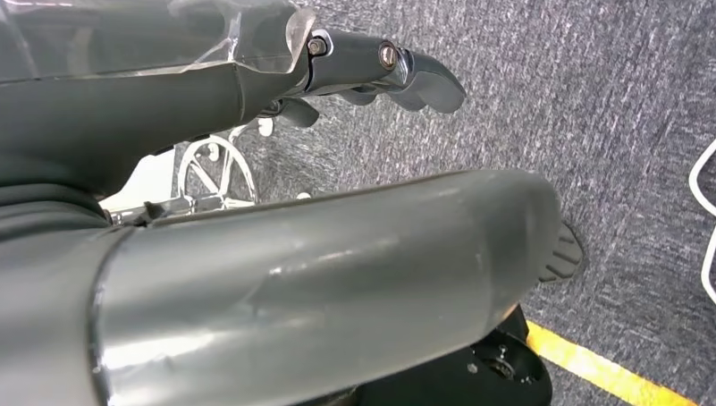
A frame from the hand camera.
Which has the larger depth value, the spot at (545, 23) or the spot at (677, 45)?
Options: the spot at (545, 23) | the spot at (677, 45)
the spot at (545, 23)
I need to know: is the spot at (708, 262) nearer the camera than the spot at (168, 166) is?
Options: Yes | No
Yes
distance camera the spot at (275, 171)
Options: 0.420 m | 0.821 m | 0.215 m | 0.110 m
0.821 m
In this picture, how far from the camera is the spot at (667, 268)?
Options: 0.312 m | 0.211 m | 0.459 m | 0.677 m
0.459 m
